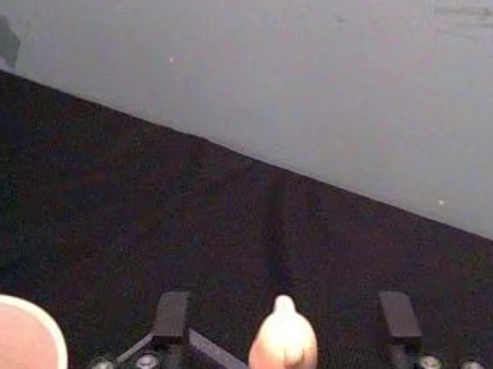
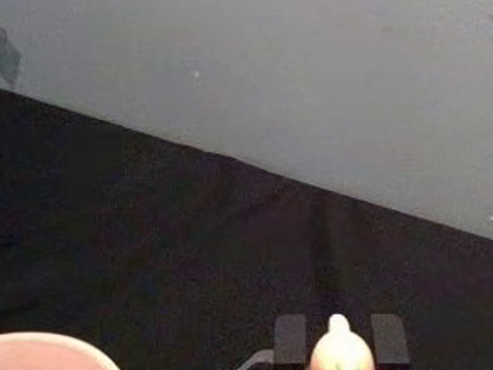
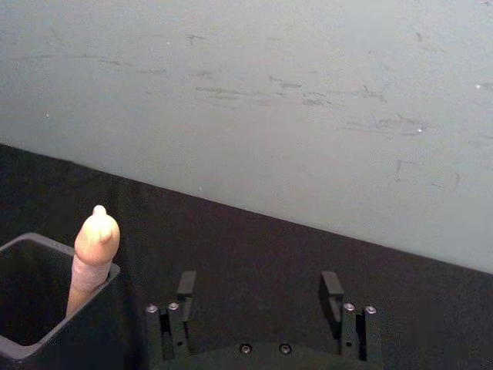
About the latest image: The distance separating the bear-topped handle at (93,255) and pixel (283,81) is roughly 0.29 m.
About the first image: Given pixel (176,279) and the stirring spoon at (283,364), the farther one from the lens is pixel (176,279).
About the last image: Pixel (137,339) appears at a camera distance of 0.26 m.
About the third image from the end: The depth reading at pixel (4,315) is 0.32 m.
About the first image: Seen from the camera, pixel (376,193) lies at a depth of 0.50 m.
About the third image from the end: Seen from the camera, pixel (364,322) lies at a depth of 0.39 m.
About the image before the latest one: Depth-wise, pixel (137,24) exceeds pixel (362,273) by 0.19 m.
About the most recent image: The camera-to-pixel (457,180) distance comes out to 0.34 m.
